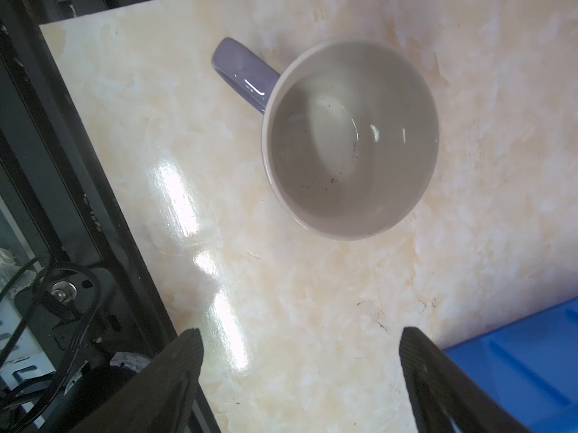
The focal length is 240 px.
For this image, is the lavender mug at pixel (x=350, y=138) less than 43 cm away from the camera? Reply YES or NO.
YES.
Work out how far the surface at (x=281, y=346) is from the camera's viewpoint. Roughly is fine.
Around 23 cm.
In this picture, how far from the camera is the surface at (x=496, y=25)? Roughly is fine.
Around 19 cm.
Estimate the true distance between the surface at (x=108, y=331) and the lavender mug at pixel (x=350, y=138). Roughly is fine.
Around 24 cm.
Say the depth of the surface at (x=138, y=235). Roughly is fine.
Around 19 cm.
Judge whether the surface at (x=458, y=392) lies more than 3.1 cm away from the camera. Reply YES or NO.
YES.
